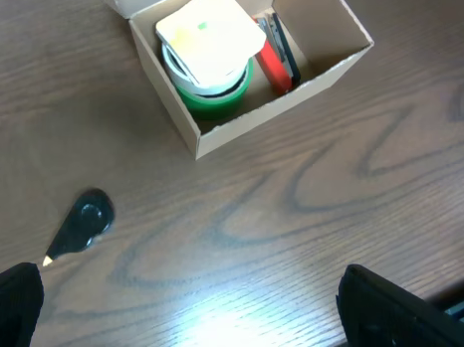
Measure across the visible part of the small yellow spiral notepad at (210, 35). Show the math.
True size ~ 8.0 cm
Endpoints: (178, 60), (244, 11)
Size in the image = sqrt((244 - 178)**2 + (60 - 11)**2) = 82 px
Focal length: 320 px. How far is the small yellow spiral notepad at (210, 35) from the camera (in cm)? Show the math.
Distance = focal length * true size / size in the image = 320 * 8.0 / 82 = 31.2 cm
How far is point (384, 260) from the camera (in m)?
0.36
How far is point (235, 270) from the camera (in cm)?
35.6
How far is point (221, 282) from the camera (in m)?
0.35
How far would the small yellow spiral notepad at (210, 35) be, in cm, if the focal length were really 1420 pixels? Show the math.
Distance = focal length * true size / size in the image = 1420 * 8.0 / 82 = 138.5 cm
